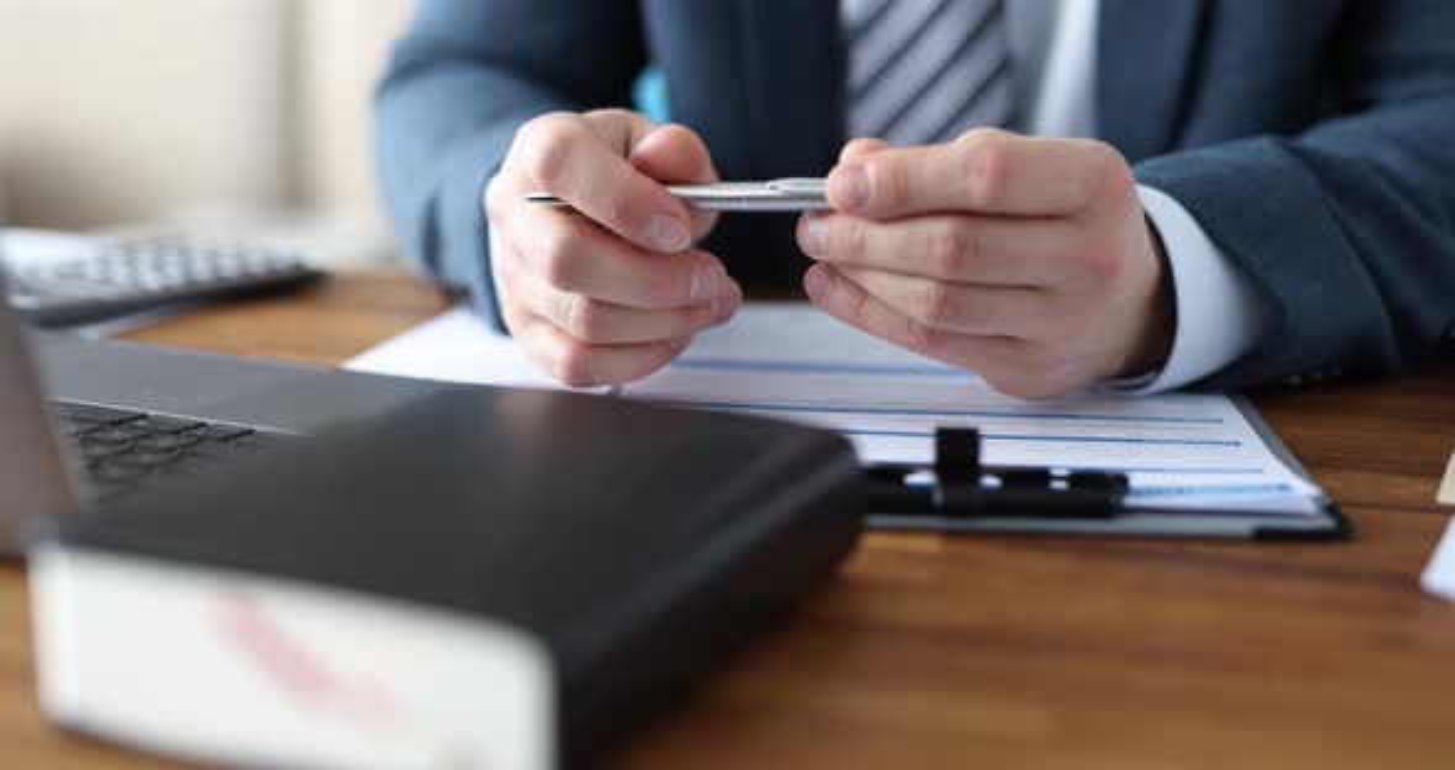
Question: Can you tell how far the silver pen is from the camera? Use a full sentence.
Answer: In camera coordinates, the silver pen has a depth of 0.717 meters.

Question: please estimate depth for the white paper document at (x=903, y=408)
Use a full sentence.
Answer: The photo places the white paper document at (x=903, y=408) at a depth of 0.781 meters.

Question: How far off is the silver pen at (x=741, y=196) from the white paper document at (x=903, y=408)? Use a full sentence.
Answer: As the crow flies, the white paper document at (x=903, y=408) to the silver pen at (x=741, y=196) is 0.110 meters.

Question: I'd like the distance from the camera to the spot at (x=1387, y=201). Use a full sentence.
Answer: Looking through the camera, the spot at (x=1387, y=201) is about 0.840 meters away.

Question: Which is closer: the laptop keyboard, the spot at (x=1310, y=245)? Use a full sentence.
Answer: Between the laptop keyboard and the spot at (x=1310, y=245), the one more in the foreground is the laptop keyboard.

Question: Calculate the distance from the laptop keyboard at (x=151, y=445) to the spot at (x=1310, y=245). Use a full sentence.
Answer: The 3D distance between the laptop keyboard at (x=151, y=445) and the spot at (x=1310, y=245) comes to 0.415 meters.

Question: Not the pixel distance, the real one: how far is the clipboard at (x=1069, y=502) from the spot at (x=1387, y=201)? Use a full sentence.
Answer: The distance of the clipboard at (x=1069, y=502) from the spot at (x=1387, y=201) is about 0.249 meters.

Question: camera to the clipboard distance pls
Use a full sentence.
Answer: The distance from the camera to the clipboard is 0.667 meters.

